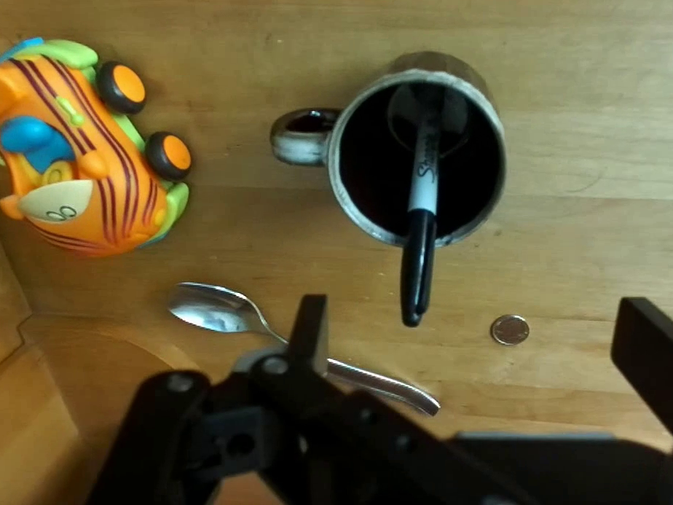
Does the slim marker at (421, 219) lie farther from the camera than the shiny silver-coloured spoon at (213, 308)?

No

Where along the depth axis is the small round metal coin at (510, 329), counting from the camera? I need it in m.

Approx. 0.346 m

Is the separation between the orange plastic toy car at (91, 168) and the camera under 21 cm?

No

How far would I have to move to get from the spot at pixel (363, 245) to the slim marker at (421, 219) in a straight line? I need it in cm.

Approx. 11.6 cm

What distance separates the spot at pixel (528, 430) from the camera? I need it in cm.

Approx. 38.6 cm

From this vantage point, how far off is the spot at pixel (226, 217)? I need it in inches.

Approx. 13.7 in

